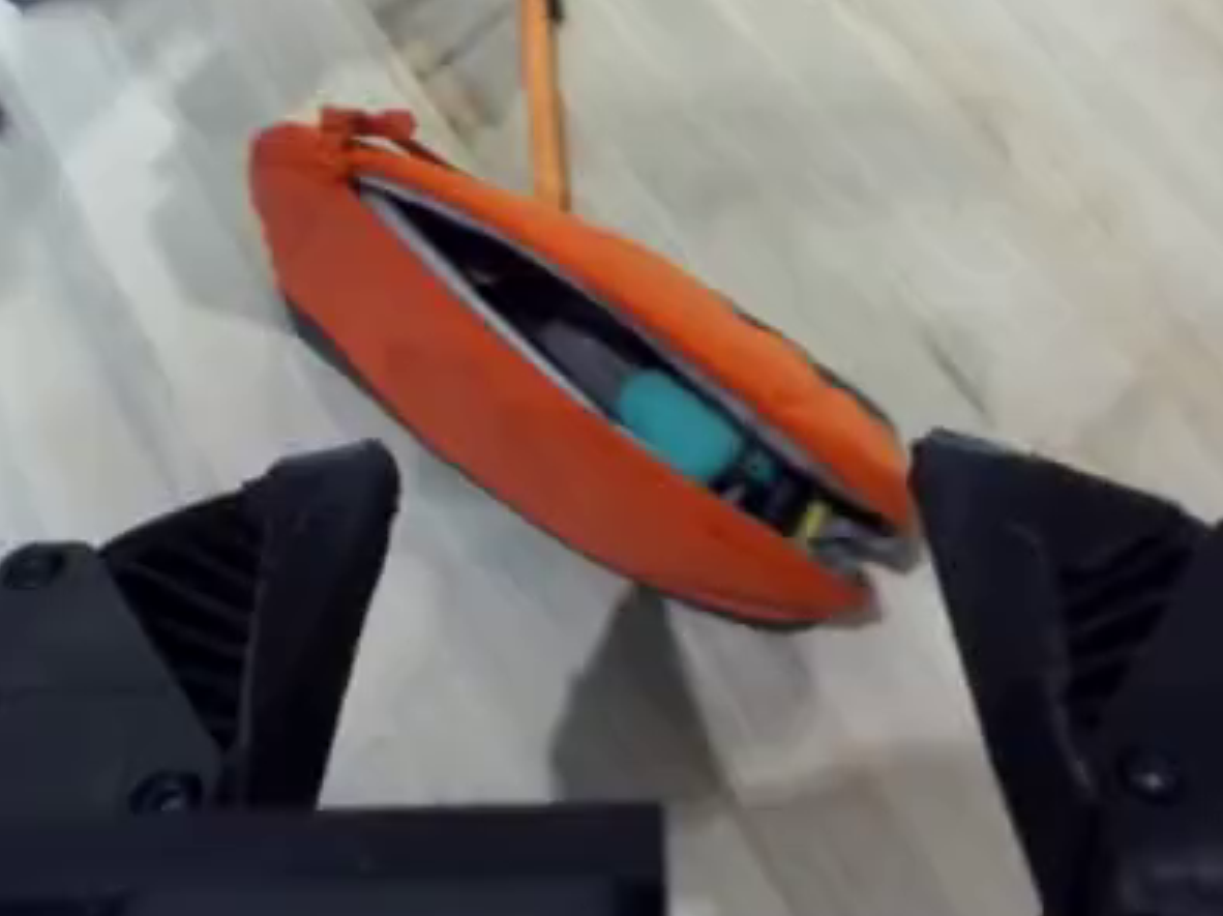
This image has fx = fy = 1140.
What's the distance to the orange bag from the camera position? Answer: Around 11.9 inches
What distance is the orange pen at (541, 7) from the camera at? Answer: Around 16.4 inches
